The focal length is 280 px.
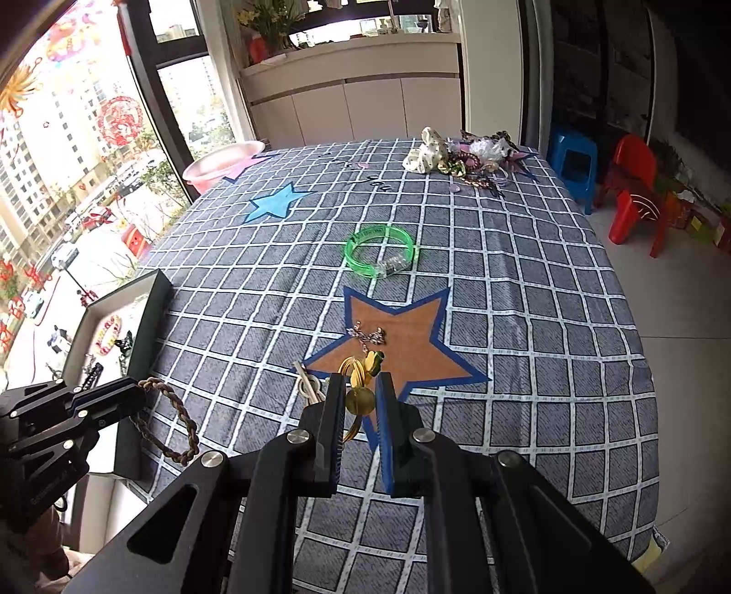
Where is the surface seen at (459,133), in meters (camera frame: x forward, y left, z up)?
(1.149, -0.516, 0.908)

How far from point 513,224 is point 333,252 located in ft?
0.776

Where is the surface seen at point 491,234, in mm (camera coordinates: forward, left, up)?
(306, -163, 95)

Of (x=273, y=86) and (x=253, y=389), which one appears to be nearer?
(x=253, y=389)

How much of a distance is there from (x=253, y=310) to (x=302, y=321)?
64 millimetres

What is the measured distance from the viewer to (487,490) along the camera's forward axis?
0.198ft

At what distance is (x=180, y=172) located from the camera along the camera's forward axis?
1.045 metres

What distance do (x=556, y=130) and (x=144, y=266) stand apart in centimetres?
169.7

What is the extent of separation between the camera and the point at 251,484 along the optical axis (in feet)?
0.188

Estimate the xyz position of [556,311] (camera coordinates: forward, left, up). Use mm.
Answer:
(228, -196, 1)

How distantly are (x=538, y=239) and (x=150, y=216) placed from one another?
54.33 inches

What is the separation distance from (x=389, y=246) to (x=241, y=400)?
227mm

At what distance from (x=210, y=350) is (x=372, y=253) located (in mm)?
208

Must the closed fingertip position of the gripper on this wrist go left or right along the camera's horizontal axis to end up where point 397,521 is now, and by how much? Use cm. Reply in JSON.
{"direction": "right", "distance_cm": 2.6}

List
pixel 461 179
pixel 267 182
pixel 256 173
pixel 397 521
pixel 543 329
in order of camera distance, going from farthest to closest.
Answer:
pixel 256 173 > pixel 267 182 > pixel 461 179 > pixel 543 329 > pixel 397 521

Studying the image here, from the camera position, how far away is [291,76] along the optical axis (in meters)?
1.025

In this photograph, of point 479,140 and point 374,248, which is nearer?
point 374,248

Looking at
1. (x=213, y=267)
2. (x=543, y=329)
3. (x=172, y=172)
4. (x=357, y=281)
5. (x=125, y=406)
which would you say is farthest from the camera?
(x=172, y=172)

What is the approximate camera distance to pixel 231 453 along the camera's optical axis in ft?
0.639

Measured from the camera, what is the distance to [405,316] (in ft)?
0.833

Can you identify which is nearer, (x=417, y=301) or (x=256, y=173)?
(x=417, y=301)

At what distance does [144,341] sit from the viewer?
26.4 cm

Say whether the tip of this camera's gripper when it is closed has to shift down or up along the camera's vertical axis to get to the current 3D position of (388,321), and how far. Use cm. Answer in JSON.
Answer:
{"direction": "up", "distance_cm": 2.8}

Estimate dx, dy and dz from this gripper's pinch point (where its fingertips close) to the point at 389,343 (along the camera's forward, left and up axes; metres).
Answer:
(0.110, -0.025, 0.010)

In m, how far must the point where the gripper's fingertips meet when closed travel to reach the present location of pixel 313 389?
0.103

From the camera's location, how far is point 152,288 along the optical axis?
0.996ft

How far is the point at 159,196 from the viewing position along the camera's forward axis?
3.227ft
